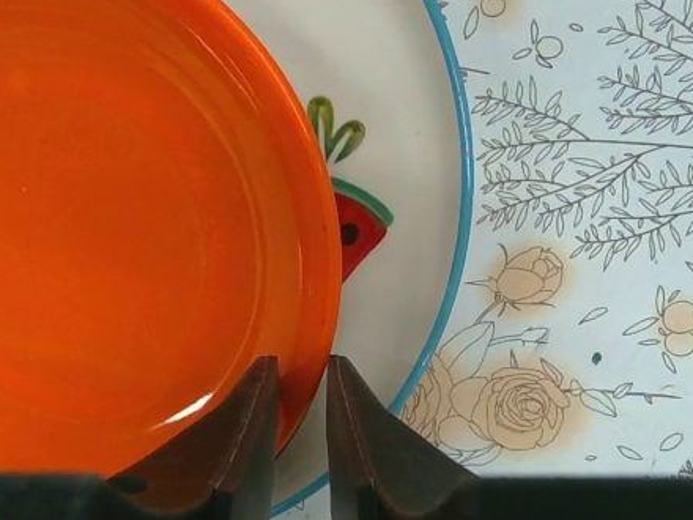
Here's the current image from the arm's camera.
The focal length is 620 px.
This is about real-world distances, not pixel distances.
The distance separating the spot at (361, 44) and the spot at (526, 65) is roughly 5.0 cm.
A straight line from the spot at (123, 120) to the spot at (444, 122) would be 7.8 cm long.
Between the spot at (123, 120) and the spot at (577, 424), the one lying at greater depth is the spot at (577, 424).
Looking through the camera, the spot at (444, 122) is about 15.5 cm away.
